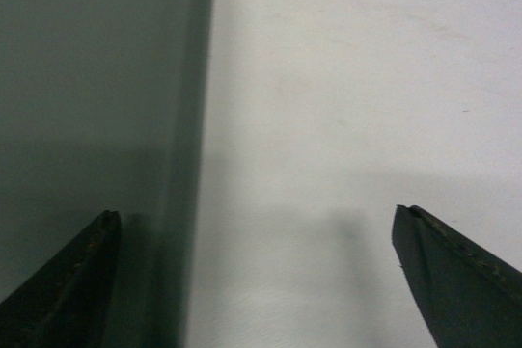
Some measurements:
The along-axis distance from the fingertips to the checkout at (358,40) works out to 8.2 cm.
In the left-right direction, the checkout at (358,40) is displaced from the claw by 4.6 cm right.
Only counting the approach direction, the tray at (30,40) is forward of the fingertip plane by 5.3 cm.
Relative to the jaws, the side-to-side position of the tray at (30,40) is 7.5 cm left.
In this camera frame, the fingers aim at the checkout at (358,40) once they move up.
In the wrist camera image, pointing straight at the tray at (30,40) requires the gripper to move up.
